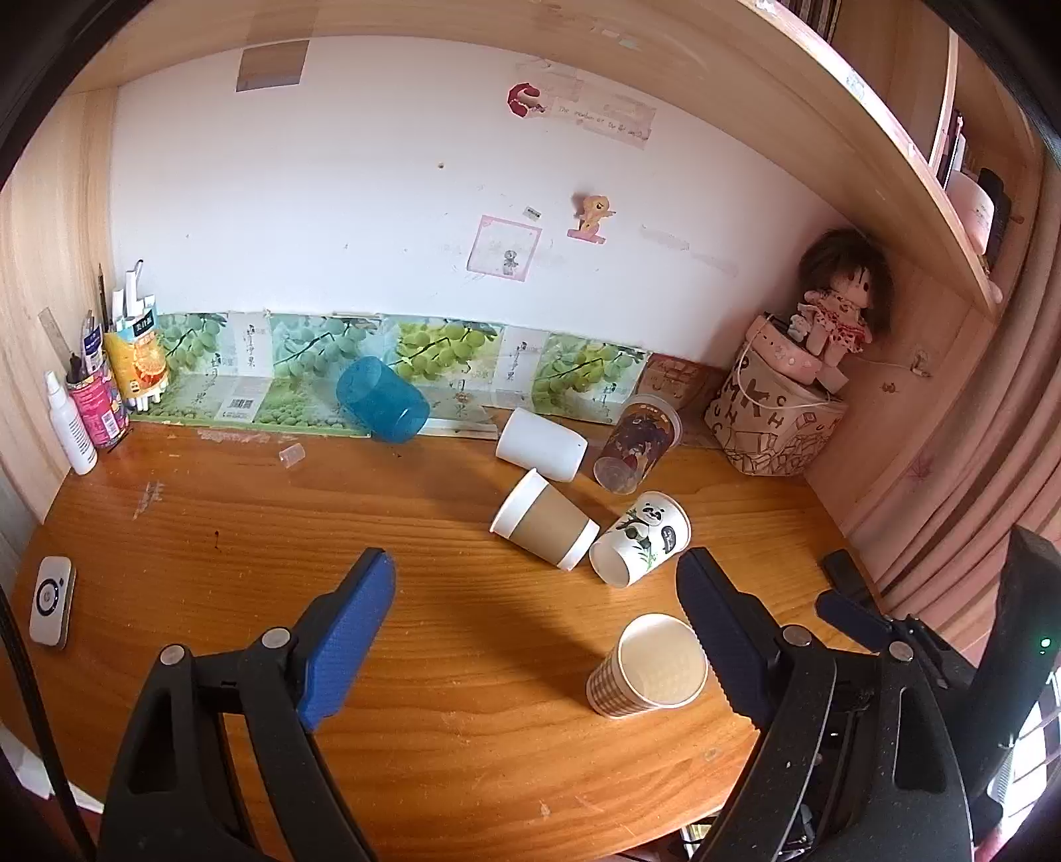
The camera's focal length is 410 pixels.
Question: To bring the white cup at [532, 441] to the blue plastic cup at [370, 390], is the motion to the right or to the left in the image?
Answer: left

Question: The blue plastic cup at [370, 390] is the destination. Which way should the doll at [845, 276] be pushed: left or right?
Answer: left

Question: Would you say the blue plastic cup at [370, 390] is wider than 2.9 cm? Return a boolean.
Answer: true

